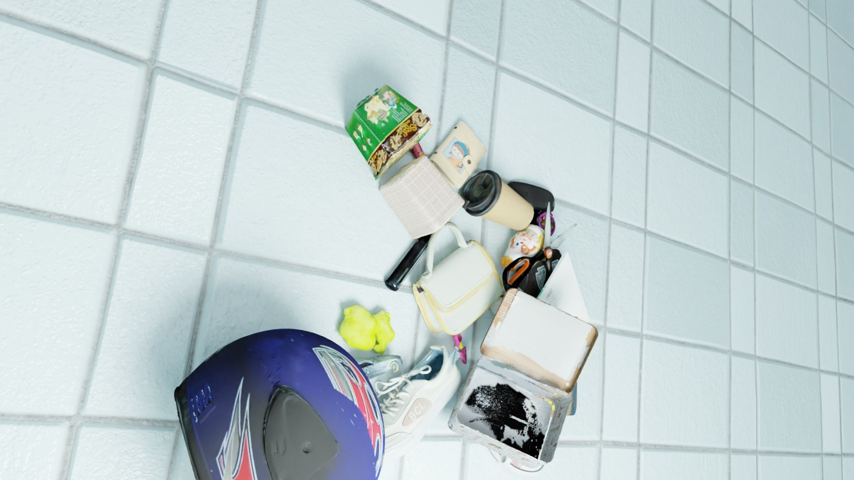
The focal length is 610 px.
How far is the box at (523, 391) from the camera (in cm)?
105.7
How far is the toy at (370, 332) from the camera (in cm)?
101.1
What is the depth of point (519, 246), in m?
1.175
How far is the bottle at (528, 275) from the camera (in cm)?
121.8
